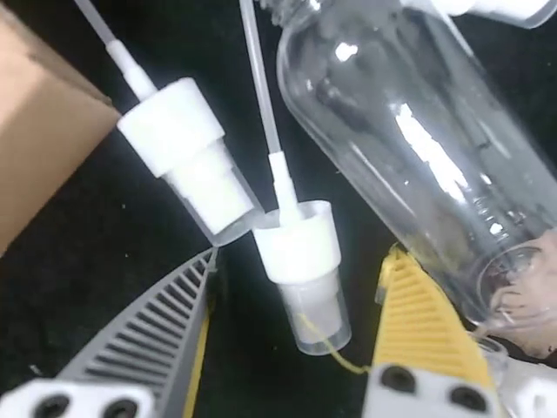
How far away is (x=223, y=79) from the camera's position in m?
0.132

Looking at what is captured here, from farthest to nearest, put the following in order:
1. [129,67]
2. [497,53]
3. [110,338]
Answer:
[497,53], [129,67], [110,338]

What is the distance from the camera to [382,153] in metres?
0.125

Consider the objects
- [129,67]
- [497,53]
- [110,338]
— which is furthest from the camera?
[497,53]

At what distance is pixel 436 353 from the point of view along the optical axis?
86mm

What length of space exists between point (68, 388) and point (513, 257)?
129 millimetres

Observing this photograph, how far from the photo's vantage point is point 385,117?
12.2cm

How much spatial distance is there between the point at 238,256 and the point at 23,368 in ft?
0.259

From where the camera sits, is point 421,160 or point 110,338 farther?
point 421,160

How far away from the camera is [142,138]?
0.112 m

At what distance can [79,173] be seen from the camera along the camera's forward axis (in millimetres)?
128

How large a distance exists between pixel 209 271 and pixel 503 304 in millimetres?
97

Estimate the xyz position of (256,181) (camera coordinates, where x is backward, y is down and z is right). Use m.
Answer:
(-0.134, -0.008, -0.004)

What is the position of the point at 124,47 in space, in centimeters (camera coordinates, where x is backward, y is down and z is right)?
(-12.8, -5.0, -4.6)

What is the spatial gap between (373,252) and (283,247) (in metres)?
0.040

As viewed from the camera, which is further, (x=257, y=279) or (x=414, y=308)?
(x=257, y=279)

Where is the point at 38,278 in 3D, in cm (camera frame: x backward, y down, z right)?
(-12.9, 2.4, -7.4)

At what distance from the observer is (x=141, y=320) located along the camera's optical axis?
0.311 feet

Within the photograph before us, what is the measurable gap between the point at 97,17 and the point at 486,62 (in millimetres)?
128

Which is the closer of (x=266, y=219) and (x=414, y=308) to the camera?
(x=414, y=308)

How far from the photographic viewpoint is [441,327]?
0.306 ft

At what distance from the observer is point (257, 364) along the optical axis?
13.7 centimetres

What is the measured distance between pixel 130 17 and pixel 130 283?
0.086 metres
